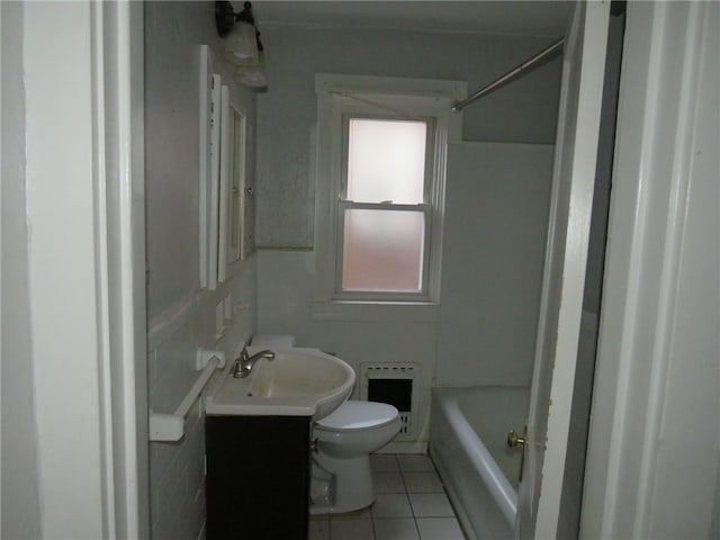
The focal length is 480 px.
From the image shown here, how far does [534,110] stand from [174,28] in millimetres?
2184

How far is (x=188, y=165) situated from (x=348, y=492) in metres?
1.72

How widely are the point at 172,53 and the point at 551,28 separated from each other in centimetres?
219

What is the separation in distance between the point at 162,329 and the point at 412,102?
211 centimetres

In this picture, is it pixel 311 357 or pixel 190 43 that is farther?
pixel 311 357

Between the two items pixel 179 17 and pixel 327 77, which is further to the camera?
pixel 327 77

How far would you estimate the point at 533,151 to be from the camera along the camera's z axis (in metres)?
2.74

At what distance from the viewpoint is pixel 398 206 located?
2.84 m

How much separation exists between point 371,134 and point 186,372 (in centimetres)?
193

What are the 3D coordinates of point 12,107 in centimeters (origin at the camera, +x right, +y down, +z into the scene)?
(-36, -17, 50)

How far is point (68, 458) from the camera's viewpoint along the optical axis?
570 mm

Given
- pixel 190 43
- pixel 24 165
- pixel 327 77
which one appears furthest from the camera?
pixel 327 77

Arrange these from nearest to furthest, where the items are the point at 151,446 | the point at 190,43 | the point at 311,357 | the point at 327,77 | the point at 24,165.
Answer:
the point at 24,165
the point at 151,446
the point at 190,43
the point at 311,357
the point at 327,77

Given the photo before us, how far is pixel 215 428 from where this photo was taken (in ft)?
5.12

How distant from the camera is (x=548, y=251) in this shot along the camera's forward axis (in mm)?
1044

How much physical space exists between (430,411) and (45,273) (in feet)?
8.63

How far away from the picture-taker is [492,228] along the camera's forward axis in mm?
2797

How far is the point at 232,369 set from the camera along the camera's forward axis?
1834 millimetres

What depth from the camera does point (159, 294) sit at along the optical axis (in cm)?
108

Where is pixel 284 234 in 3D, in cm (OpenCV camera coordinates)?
(-43, -20, 276)

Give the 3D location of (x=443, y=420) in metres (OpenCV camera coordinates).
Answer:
(0.46, 0.82, 2.63)

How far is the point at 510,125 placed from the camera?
276 centimetres

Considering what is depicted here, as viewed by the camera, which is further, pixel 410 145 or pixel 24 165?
pixel 410 145
